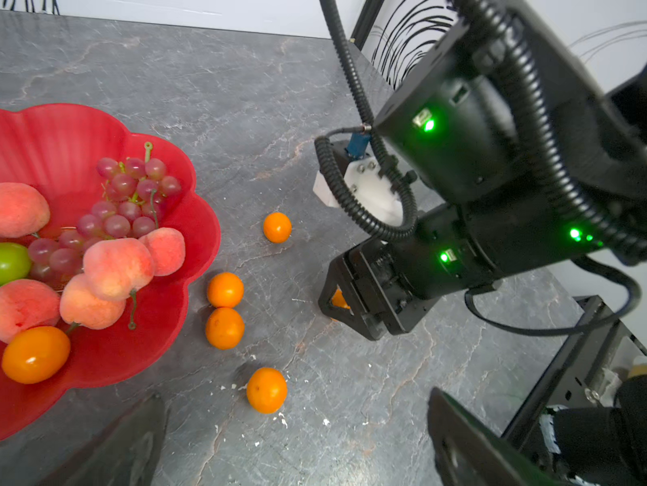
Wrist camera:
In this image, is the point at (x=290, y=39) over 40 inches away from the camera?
no
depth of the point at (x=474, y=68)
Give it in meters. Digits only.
0.115
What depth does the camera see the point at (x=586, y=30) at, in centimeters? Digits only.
45.6
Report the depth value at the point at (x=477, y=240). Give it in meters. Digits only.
0.161
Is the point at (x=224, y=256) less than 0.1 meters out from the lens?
no
